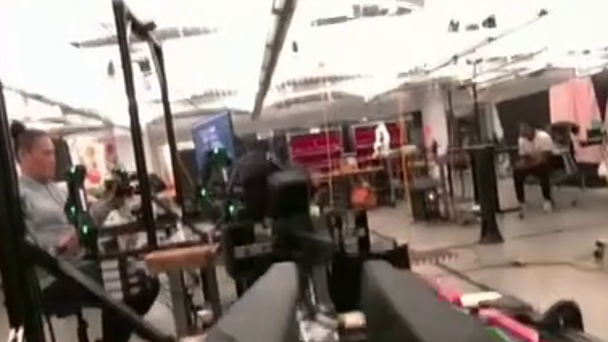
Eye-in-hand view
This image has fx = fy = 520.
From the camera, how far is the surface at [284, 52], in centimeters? about 531.2 cm
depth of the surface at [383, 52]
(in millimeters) about 5343 mm
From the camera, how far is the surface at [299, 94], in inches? about 209.1 in
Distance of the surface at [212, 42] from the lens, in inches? about 206.1 in
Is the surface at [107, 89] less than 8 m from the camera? yep
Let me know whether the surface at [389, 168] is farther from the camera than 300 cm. yep
